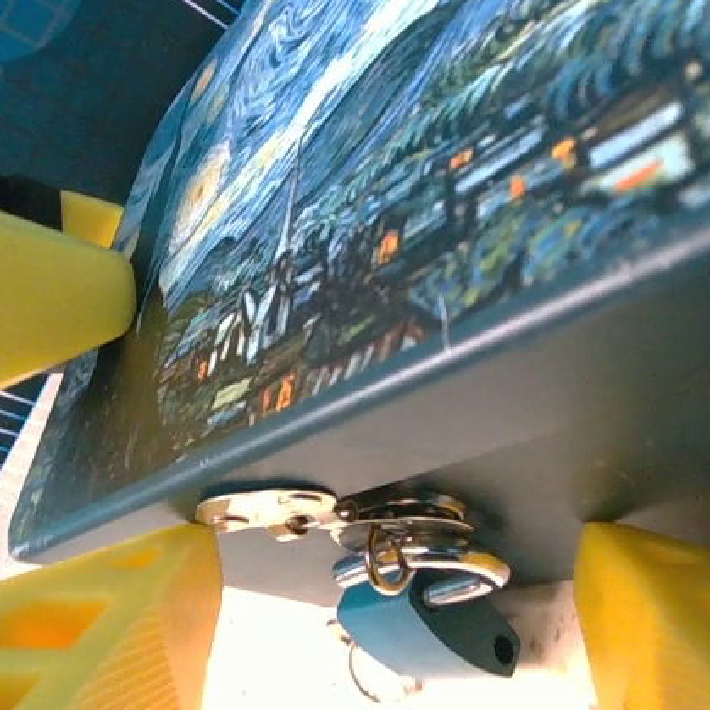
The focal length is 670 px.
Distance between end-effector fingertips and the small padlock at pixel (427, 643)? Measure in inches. ~0.8 in.
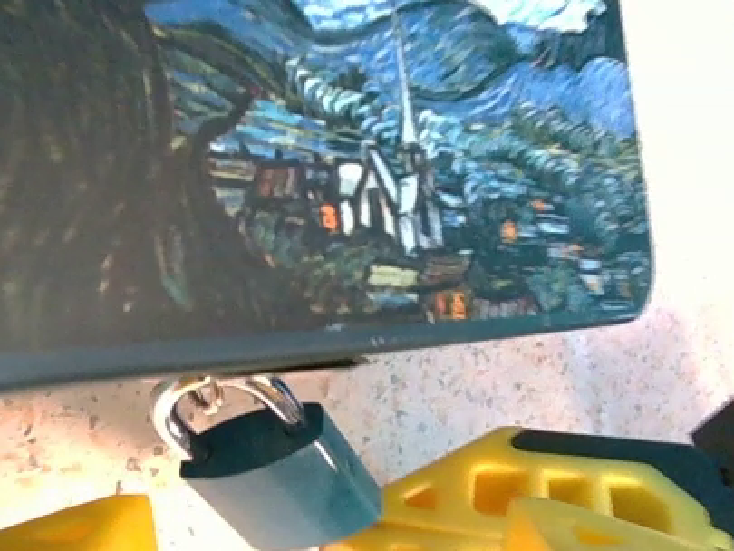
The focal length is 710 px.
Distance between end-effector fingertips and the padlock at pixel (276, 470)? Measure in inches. ~0.6 in.
